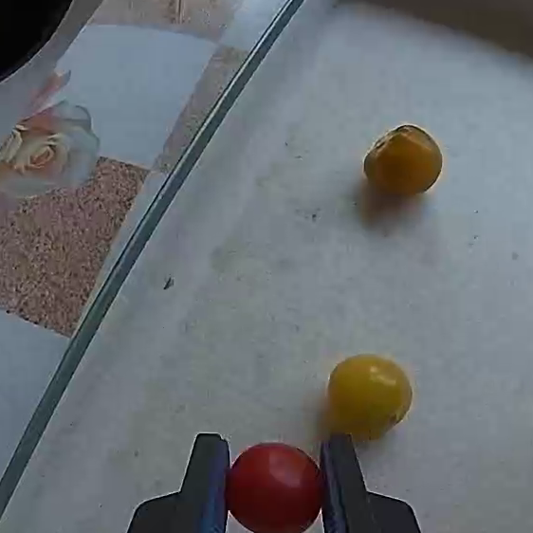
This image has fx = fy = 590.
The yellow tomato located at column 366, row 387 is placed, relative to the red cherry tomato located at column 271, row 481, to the right in this shot.
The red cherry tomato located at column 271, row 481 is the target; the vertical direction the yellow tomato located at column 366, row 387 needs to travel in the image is down.
